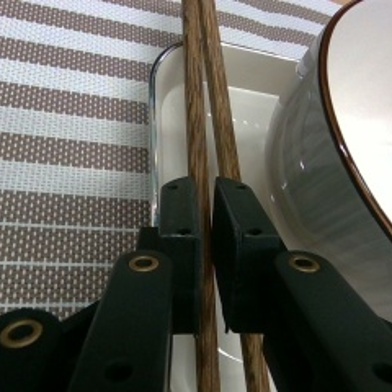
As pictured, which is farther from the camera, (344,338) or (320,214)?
(320,214)

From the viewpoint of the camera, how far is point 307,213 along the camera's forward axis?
0.303 feet

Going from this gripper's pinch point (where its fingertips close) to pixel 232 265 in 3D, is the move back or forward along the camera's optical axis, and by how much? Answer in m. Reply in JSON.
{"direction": "back", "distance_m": 0.032}

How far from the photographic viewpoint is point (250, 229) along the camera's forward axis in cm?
8.1

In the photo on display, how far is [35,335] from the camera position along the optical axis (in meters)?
0.055

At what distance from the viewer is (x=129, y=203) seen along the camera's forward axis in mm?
128

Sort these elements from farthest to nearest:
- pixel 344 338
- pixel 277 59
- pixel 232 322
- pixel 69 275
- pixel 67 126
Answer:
pixel 277 59, pixel 67 126, pixel 69 275, pixel 232 322, pixel 344 338

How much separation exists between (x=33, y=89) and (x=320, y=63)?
10.3cm

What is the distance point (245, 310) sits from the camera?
81 millimetres

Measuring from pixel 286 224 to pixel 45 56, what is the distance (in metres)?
0.117

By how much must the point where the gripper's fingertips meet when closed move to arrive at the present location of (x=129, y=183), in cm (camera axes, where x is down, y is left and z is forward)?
(-1.1, 2.7, 1.8)

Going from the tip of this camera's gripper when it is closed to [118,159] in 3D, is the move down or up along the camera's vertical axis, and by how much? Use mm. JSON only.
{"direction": "up", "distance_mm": 21}

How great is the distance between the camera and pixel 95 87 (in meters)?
0.142

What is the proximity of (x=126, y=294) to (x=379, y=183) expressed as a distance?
0.109 m

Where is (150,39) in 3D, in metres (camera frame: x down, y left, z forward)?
(-0.073, 0.021, 0.164)

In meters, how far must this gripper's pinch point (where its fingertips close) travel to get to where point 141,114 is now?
0.057

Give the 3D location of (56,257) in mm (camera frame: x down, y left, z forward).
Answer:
(20, 45, 111)

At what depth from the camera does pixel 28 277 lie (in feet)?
0.347

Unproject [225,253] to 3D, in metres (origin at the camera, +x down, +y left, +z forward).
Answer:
(0.014, -0.007, 0.086)

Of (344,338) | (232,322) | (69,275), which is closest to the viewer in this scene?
(344,338)

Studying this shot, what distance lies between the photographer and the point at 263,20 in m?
0.197

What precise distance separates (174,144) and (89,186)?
0.126ft

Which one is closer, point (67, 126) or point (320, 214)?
point (320, 214)

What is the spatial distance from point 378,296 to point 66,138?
0.361 feet

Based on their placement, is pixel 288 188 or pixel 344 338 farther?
pixel 288 188

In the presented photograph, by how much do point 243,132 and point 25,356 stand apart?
0.129m

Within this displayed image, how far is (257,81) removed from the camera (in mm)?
166
